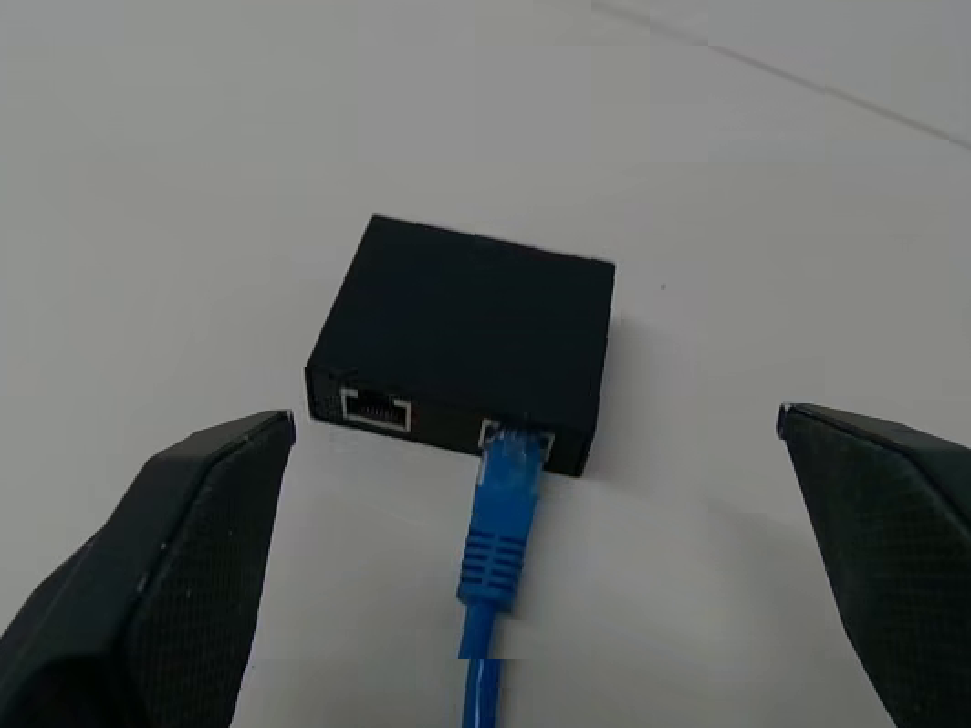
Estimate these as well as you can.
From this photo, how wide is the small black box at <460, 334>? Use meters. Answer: Approximately 0.056m.
